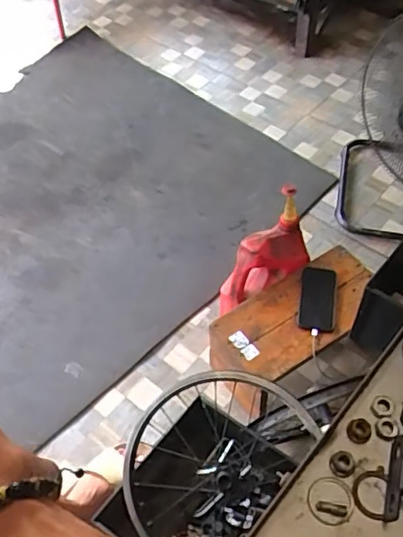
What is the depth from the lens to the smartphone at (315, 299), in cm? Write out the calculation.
Edges: (322, 268), (318, 332)
True size parallel to the image plane ≈ 14.8 cm
Size in the image = √((322 - 318)² + (332 - 268)²) = 64 px
Focal length ≈ 570 px
Depth = focal length · true size / size in the image = 570 · 14.8 / 64 = 131.8 cm
